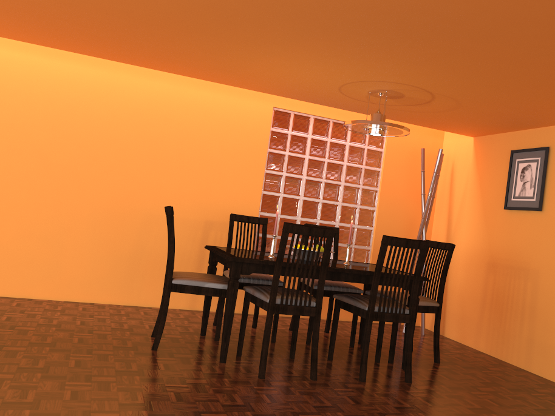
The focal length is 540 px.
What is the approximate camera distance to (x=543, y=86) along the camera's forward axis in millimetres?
2891

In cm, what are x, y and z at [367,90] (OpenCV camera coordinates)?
(58, -77, 347)

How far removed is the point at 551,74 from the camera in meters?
2.68

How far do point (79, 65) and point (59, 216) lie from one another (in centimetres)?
112

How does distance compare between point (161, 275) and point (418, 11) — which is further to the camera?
point (161, 275)

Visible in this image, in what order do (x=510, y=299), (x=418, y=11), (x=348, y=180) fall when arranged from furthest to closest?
(x=348, y=180)
(x=510, y=299)
(x=418, y=11)

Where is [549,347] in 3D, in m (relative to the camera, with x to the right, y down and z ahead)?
(1.80, 0.92, 3.55)

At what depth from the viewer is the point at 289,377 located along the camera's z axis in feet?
9.24

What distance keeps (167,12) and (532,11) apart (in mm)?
1589

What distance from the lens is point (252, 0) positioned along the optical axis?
2.26 m

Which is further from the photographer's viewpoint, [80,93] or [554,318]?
[80,93]

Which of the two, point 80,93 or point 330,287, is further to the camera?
point 80,93

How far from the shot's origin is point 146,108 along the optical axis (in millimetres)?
4109

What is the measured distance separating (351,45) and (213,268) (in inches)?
64.6

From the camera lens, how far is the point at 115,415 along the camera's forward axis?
2.05 m

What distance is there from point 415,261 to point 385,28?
2.95 metres

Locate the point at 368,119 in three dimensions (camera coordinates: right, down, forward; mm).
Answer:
(802, -781, 4709)

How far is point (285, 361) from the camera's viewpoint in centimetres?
311

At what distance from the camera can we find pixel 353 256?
471cm

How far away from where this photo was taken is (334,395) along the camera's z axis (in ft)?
8.59

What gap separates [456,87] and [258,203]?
188 cm

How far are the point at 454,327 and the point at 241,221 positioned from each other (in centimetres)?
204

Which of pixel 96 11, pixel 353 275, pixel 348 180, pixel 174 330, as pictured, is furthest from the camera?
pixel 348 180
